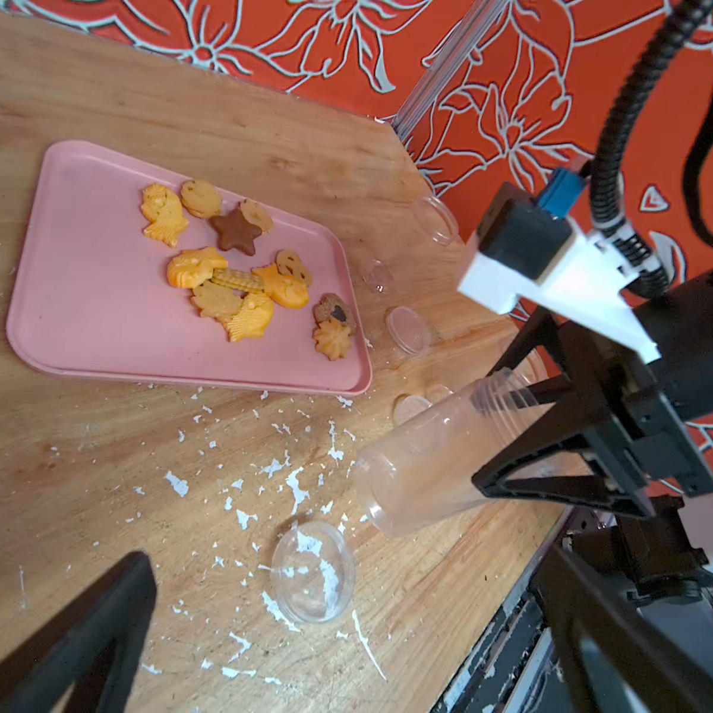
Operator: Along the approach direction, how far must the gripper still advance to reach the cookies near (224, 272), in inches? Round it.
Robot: 12 in.
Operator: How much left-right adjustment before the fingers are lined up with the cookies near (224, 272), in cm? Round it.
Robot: 11 cm left.
